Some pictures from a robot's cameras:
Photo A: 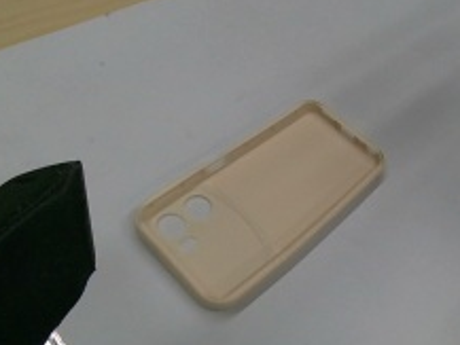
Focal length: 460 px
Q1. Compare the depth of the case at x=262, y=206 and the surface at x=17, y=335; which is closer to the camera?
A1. the surface at x=17, y=335

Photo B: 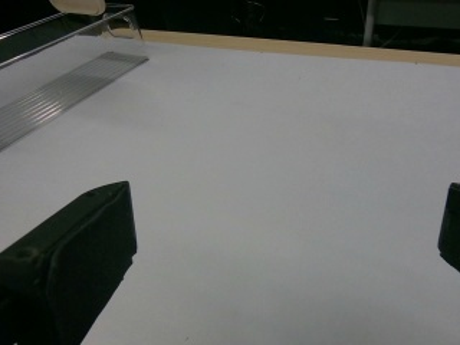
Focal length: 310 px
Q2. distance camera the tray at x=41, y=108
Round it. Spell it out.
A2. forty centimetres

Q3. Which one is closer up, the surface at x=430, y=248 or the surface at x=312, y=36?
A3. the surface at x=430, y=248

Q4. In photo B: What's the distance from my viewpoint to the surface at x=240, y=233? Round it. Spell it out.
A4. twenty-two centimetres

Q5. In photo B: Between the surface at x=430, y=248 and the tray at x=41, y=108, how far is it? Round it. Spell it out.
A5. forty-three centimetres

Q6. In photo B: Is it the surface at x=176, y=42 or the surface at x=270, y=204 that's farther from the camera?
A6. the surface at x=176, y=42

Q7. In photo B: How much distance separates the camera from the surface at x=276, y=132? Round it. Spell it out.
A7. twenty-nine centimetres

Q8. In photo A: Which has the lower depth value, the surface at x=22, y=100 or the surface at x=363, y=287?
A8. the surface at x=363, y=287

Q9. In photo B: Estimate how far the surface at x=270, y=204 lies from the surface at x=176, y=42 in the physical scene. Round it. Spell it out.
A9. forty-three centimetres

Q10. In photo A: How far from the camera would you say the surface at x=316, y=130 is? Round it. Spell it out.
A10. thirty-four centimetres

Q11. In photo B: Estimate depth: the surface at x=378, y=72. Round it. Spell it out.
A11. thirty-five centimetres

